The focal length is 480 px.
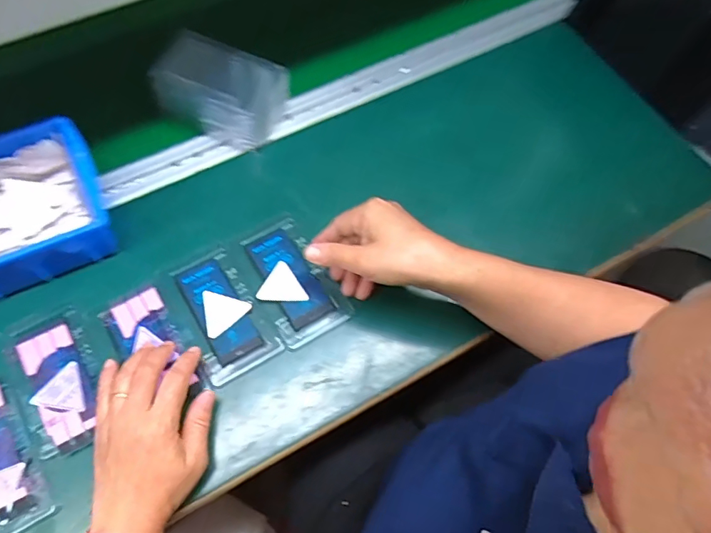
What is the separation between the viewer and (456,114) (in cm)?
61.9

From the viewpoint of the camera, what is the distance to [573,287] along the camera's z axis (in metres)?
0.43

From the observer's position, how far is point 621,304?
427mm

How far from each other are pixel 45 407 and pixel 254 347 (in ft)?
0.61

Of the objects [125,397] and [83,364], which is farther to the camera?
[83,364]

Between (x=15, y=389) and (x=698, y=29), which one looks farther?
(x=698, y=29)

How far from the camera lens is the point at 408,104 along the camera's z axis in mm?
597

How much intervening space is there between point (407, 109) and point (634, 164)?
273 mm

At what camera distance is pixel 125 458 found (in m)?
0.34

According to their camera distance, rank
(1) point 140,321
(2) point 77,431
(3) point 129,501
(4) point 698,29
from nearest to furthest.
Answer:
(3) point 129,501 < (2) point 77,431 < (1) point 140,321 < (4) point 698,29

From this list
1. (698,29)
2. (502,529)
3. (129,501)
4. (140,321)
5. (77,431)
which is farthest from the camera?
(698,29)

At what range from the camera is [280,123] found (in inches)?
21.79

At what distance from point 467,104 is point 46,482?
0.60 meters

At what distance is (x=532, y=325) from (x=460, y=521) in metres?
0.20

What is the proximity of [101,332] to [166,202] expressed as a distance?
14.8 cm

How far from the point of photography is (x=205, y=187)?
0.49 metres

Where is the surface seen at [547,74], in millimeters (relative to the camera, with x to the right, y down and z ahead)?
(234, -238, 646)

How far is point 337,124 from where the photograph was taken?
56.9 cm

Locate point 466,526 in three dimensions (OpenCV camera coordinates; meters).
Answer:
(0.057, 0.137, 0.261)

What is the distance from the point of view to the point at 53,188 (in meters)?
0.43

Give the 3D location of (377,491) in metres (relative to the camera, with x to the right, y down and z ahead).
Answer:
(0.021, 0.238, 0.511)

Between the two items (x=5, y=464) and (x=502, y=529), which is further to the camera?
(x=5, y=464)

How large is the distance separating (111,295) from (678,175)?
636 millimetres
